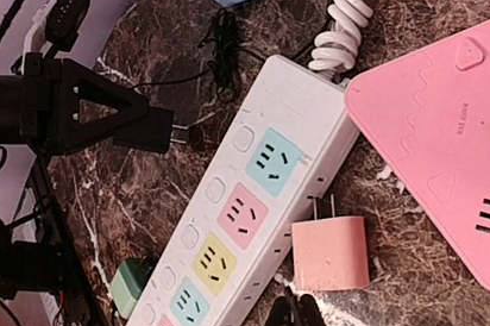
For it to be horizontally centred in the picture, the pink triangular socket at 482,127 would have to travel to the left.
camera-frame move from the pink triangular socket at 482,127 to the black plug at 149,130: 21 cm to the left, 1 cm down and 14 cm forward
Judged by distance to the camera, the black plug at 149,130 versus the pink charger at 331,252 is farther.
The horizontal direction the long white power strip at 234,234 must move in the image to reach the pink charger at 331,252 is right.
Toward the pink triangular socket at 482,127, the long white power strip at 234,234 must move in the image in this vertical direction: up.
Sliding the pink charger at 331,252 over to the black plug at 149,130 would move it in the image in this vertical direction: up.
